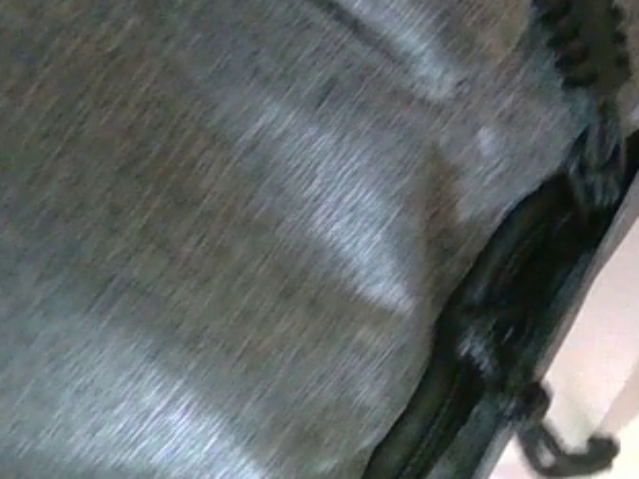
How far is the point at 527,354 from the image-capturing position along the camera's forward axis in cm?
12.7

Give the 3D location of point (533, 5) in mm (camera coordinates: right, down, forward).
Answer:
(28, -31, 104)

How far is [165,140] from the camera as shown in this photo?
11.2 centimetres

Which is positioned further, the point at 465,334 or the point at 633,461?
the point at 633,461

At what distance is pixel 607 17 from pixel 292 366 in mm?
69

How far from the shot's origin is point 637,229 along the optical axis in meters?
0.165

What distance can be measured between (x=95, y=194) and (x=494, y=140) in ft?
0.181

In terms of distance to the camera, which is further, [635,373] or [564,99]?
[635,373]

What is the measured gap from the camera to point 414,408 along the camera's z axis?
0.436 ft

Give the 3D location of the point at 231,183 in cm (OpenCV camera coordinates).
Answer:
(-1.2, -0.8, 11.4)

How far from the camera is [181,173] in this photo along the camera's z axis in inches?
4.44

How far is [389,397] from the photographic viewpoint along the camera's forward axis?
0.132 m

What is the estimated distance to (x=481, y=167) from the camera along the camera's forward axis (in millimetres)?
118

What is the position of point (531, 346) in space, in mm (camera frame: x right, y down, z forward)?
(34, 17, 127)

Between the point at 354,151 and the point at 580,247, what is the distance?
0.141ft

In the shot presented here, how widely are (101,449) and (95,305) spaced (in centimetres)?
2.5

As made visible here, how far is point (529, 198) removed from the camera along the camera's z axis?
0.411 ft

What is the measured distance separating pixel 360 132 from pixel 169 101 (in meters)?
0.026

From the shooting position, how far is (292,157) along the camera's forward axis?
11.4 cm

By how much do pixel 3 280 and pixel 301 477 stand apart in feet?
0.179

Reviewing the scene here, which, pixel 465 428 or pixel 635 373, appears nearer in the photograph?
pixel 465 428
